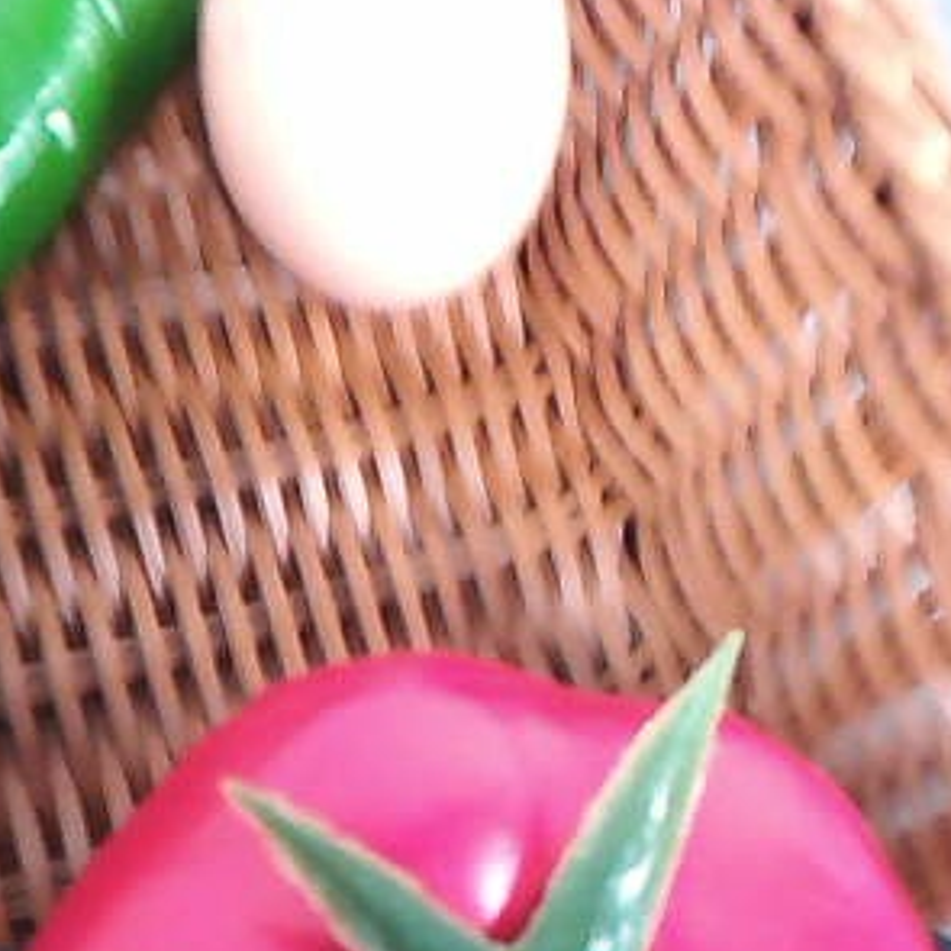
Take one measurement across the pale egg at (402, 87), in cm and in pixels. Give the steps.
Physical size ≈ 4.4 cm
Opposite edges: (201, 87), (568, 87)
Apparent size = 568 - 201 = 367 px
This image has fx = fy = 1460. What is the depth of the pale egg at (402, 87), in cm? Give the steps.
Distance = focal length × physical size / apparent size = 1460 × 4.4 / 367 = 17.5 cm
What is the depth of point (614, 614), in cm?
18.8
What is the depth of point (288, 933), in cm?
10.6
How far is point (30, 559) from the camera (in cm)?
18.5
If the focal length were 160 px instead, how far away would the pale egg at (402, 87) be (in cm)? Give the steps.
Distance = focal length × physical size / apparent size = 160 × 4.4 / 367 = 1.9 cm
